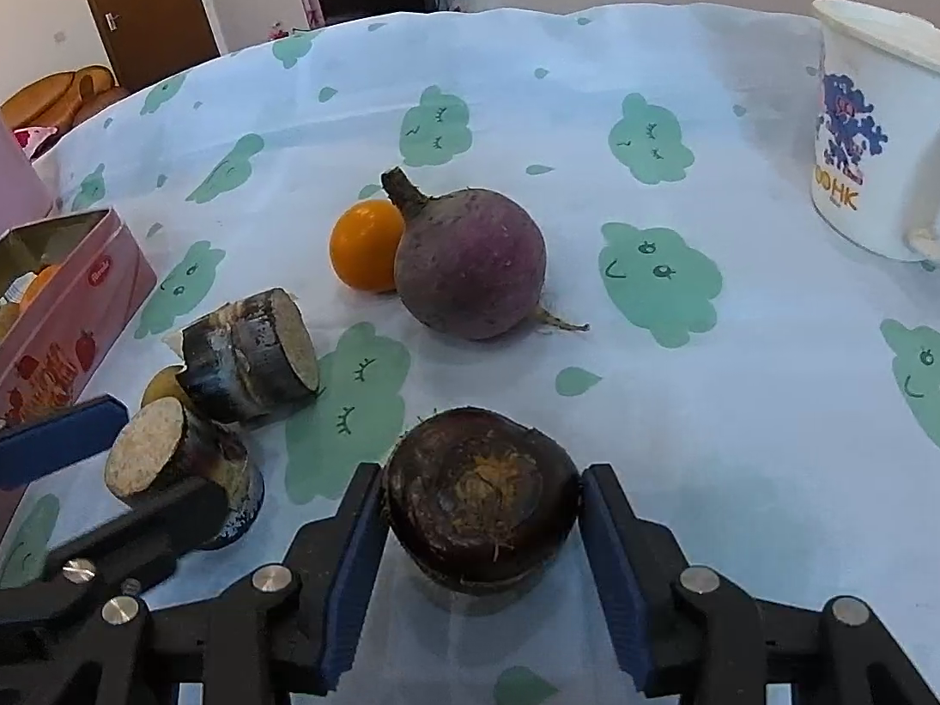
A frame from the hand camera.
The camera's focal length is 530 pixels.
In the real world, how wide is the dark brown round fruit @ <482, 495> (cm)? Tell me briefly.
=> Roughly 4 cm.
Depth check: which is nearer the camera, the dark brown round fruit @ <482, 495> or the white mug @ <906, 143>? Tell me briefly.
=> The dark brown round fruit, I think.
